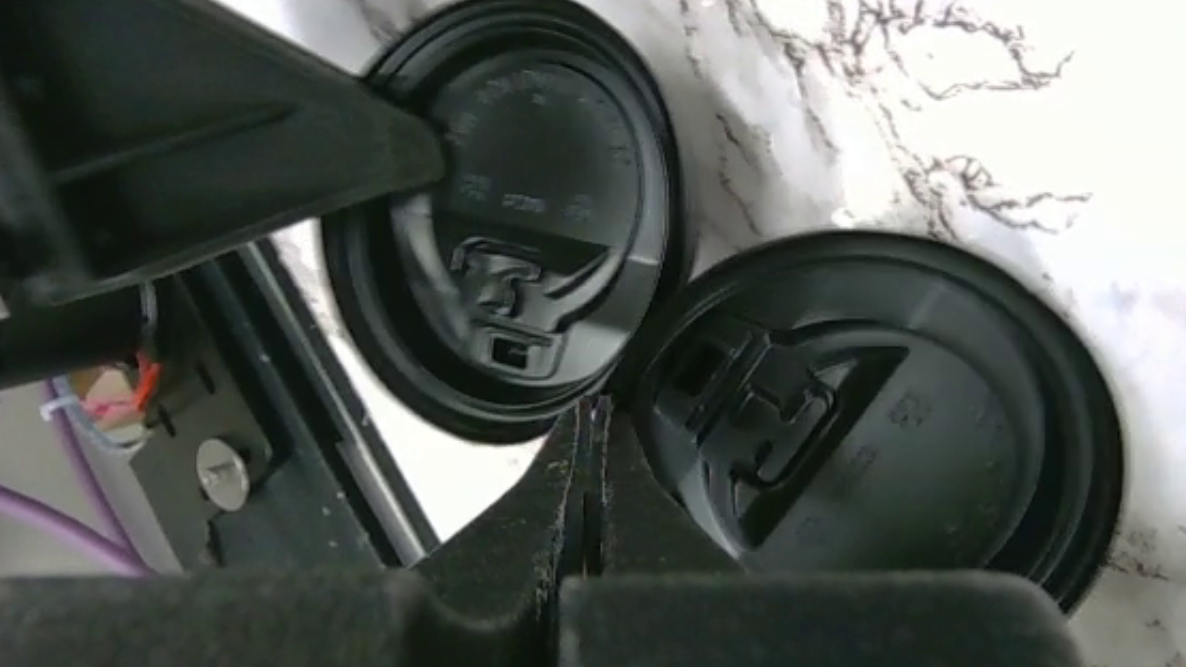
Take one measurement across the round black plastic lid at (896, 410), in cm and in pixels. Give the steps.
Actual size: about 9.7 cm
Edge pixels: (616, 377), (1119, 437)
Apparent size = sqrt((1119 - 616)^2 + (437 - 377)^2) = 507 px
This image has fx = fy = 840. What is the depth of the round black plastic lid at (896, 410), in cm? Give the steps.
Distance from the camera = focal length * actual size / apparent size = 840 * 9.7 / 507 = 16.1 cm
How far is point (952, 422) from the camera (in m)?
0.16
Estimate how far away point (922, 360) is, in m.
0.16
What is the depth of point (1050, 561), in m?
0.16
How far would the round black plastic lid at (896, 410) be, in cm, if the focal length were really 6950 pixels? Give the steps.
Distance from the camera = focal length * actual size / apparent size = 6950 * 9.7 / 507 = 133.0 cm
